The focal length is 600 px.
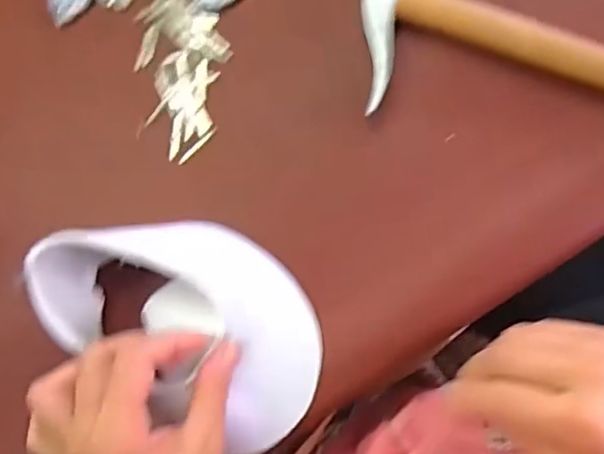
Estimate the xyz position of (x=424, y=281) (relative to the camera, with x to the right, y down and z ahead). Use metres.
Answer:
(0.079, 0.034, 0.382)

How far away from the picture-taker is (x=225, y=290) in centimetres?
38.3

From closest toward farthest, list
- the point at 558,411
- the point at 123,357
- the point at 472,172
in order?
the point at 558,411 → the point at 123,357 → the point at 472,172

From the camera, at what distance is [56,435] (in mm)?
350

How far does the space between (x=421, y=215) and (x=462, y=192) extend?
0.030 m

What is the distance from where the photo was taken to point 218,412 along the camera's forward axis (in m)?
0.359

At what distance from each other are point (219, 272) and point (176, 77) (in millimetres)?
140

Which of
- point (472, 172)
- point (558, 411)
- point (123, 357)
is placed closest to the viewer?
point (558, 411)

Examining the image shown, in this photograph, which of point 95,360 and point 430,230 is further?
point 430,230

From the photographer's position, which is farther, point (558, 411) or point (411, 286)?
point (411, 286)

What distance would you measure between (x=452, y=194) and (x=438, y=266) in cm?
4.8

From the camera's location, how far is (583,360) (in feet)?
1.006

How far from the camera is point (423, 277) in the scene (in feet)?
1.256

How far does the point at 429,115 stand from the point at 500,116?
4.6 centimetres

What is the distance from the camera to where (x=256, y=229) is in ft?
1.324

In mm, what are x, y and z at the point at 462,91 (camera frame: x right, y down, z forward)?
(104, -87, 382)

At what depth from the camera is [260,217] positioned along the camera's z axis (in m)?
0.404

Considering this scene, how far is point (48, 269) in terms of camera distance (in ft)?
1.213

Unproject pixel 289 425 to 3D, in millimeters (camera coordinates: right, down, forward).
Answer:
(-7, 123, 378)

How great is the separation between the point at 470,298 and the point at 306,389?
119 mm

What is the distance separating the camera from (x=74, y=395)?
0.349 m

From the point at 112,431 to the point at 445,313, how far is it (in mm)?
204

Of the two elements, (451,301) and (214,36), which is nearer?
(451,301)
